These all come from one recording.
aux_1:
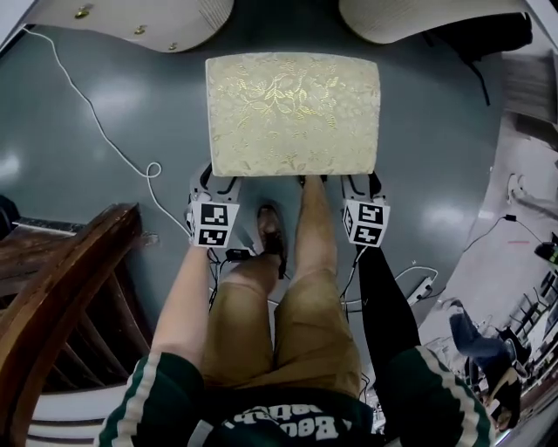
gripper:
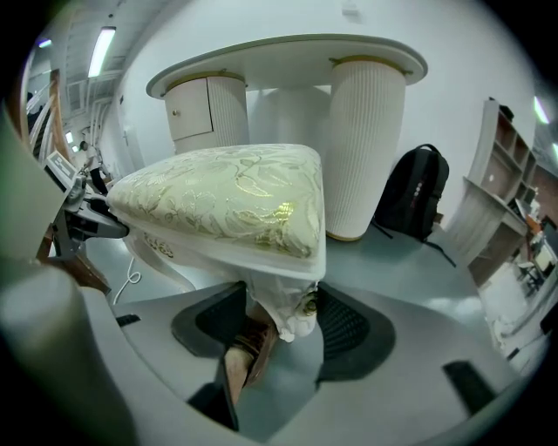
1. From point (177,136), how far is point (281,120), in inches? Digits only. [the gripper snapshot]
23.9
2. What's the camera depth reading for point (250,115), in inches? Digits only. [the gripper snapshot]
29.5
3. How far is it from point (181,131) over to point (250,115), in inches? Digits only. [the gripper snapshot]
21.5
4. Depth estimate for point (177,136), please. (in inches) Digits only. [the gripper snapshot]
16.2
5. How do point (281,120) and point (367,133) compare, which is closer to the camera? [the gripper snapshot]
point (367,133)
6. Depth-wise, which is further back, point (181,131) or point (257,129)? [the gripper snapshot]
point (257,129)
